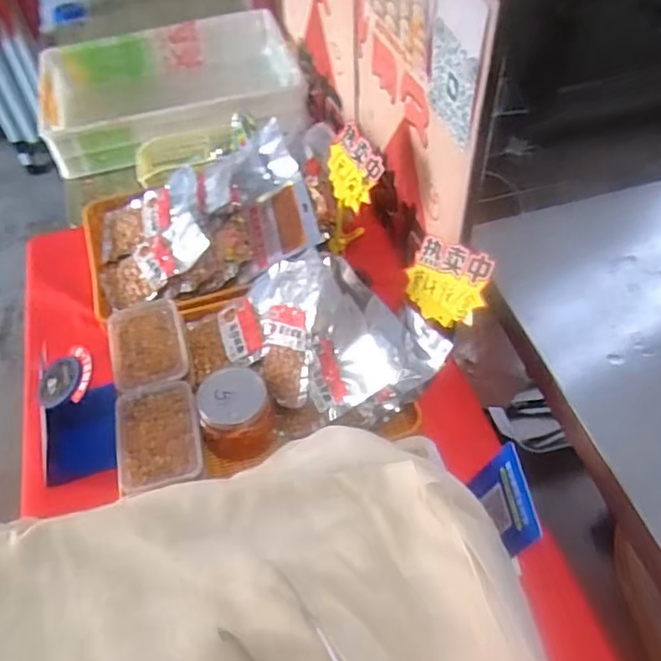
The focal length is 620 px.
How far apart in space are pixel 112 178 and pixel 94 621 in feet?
3.366

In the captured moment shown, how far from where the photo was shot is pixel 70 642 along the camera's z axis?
676 mm

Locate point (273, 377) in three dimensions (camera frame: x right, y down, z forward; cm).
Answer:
(-8.7, 7.2, 94.0)

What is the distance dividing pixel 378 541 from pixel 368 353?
264 millimetres

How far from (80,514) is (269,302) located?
1.430 ft

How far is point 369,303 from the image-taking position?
0.951 meters

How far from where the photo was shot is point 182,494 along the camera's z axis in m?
0.771

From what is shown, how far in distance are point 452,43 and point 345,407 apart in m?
0.514

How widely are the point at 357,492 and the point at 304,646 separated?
0.594 feet

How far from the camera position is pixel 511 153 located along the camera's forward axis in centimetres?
254.6

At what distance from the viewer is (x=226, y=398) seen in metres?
0.899

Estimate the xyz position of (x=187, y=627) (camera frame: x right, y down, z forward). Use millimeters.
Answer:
(-157, 328, 682)

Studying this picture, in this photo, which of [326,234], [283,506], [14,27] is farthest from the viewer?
[14,27]

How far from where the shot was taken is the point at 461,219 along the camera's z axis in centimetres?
93.1

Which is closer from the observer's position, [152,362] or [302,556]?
[302,556]

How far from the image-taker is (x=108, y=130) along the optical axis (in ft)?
4.576

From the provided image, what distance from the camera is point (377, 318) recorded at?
0.939 metres

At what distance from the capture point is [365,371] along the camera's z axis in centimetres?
86.8

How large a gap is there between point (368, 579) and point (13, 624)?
15.69 inches

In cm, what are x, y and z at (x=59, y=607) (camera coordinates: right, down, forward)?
(-30.6, 31.3, 69.8)

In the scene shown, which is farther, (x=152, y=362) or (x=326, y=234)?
(x=326, y=234)

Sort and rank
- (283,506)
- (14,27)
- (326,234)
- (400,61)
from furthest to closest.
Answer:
(14,27) > (326,234) > (400,61) > (283,506)
